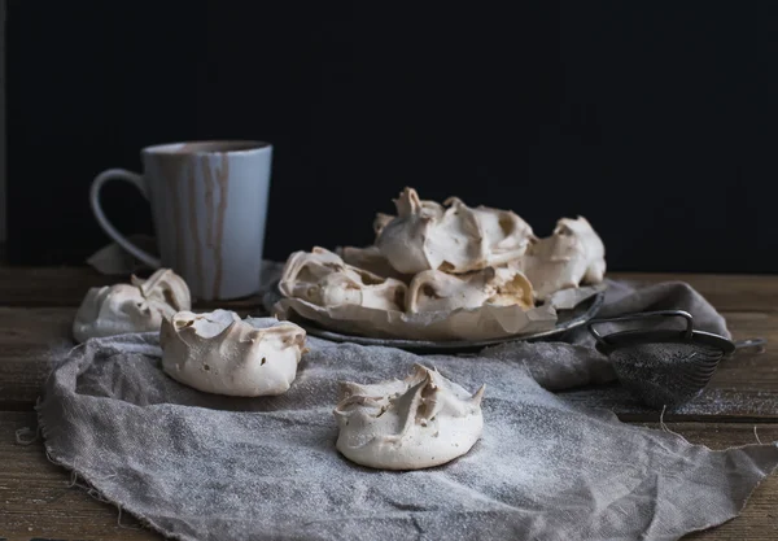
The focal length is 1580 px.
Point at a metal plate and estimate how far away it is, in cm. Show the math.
Location: (457, 345)
Endpoints: (267, 306), (597, 312)
Apparent size = sqrt((597 - 267)^2 + (312 - 306)^2) = 330 px
Physical size: about 22.6 cm
Depth = focal length * physical size / apparent size = 1580 * 22.6 / 330 = 108.2 cm
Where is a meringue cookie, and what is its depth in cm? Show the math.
Location: (450, 236)
Endpoints: (379, 235), (533, 238)
Apparent size = sqrt((533 - 379)^2 + (238 - 235)^2) = 154 px
Physical size: about 10.7 cm
Depth = focal length * physical size / apparent size = 1580 * 10.7 / 154 = 109.8 cm
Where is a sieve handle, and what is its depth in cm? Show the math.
Location: (642, 317)
Endpoints: (586, 326), (693, 318)
Apparent size = sqrt((693 - 586)^2 + (326 - 318)^2) = 107 px
Physical size: about 6.4 cm
Depth = focal length * physical size / apparent size = 1580 * 6.4 / 107 = 94.5 cm
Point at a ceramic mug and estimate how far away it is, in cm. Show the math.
Location: (201, 212)
Endpoints: (151, 147), (258, 288)
Apparent size = sqrt((258 - 151)^2 + (288 - 147)^2) = 177 px
Physical size: about 13.8 cm
Depth = focal length * physical size / apparent size = 1580 * 13.8 / 177 = 123.2 cm
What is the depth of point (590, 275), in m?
1.170
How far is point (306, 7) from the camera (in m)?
1.341
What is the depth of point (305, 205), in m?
1.396
